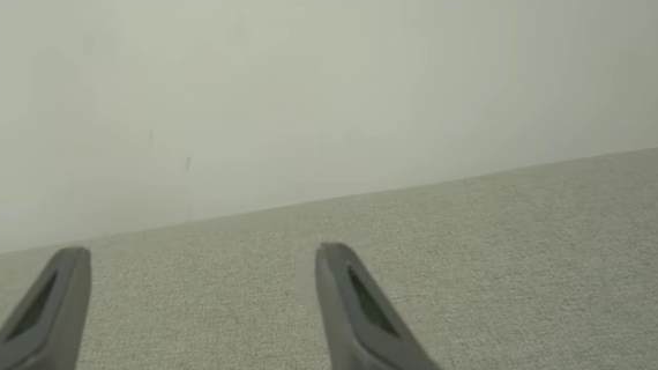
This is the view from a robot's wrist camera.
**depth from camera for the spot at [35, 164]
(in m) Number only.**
0.604

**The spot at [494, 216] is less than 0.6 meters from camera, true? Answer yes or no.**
yes

